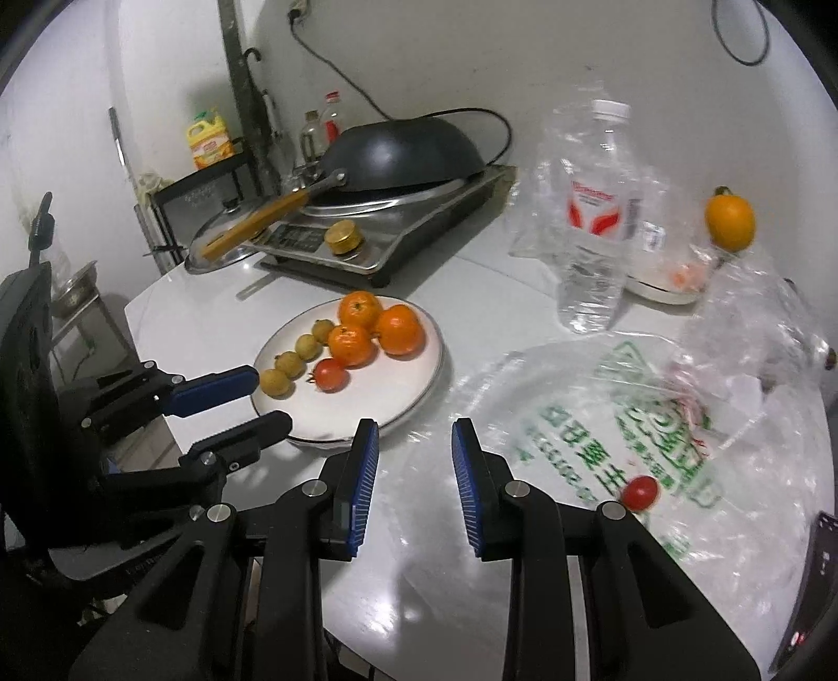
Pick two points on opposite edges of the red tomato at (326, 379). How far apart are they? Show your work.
Physical size ~ 3.0 cm
Opposite edges: (318, 388), (342, 364)
Size in the image = sqrt((342 - 318)**2 + (388 - 364)**2) = 34 px
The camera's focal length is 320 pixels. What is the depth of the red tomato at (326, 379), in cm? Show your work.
Distance = focal length * physical size / size in the image = 320 * 3.0 / 34 = 28.2 cm
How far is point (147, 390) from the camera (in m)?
0.126
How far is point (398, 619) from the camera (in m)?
0.140
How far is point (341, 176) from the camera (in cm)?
42.9
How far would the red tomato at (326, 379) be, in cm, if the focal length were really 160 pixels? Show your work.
Distance = focal length * physical size / size in the image = 160 * 3.0 / 34 = 14.1 cm
